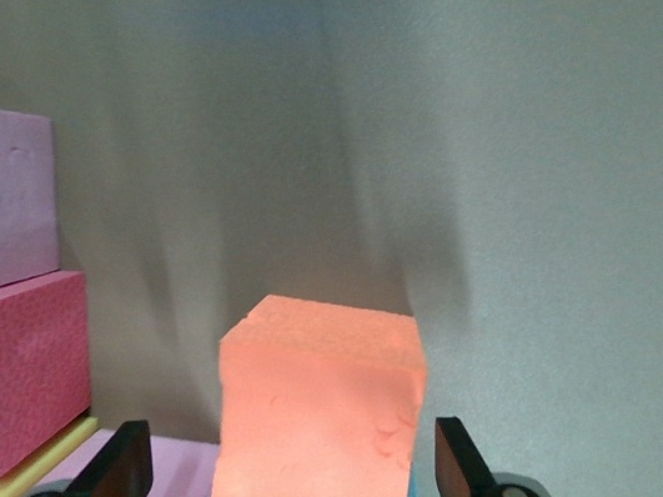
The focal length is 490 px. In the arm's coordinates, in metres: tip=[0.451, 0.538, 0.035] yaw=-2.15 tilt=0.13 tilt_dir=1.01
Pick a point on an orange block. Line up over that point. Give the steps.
Orange block: pixel (319, 430)
Going straight down, the gripper lands at: (294, 425)
Gap right in the image ≈ 0.011 m
Gap up in the image ≈ 0.010 m
Image right, in the arm's axes = (cos(yaw), sin(yaw)) = (cos(-2.15), sin(-2.15)) = (-0.547, -0.837)
Image up, in the arm's axes = (-sin(yaw), cos(yaw)) = (0.837, -0.547)
Move = gap right × image right + gap up × image up = 0.011 × (-0.547, -0.837) + 0.010 × (0.837, -0.547) = (0.002, -0.015) m
New position = tip + move = (0.451, 0.538) + (0.002, -0.015) = (0.453, 0.523) m
Distance to move = √(0.002² + (-0.015)²) = 0.015 m
Lined up before the move (within 0.02 m)? 0.015 < 0.02, so yes
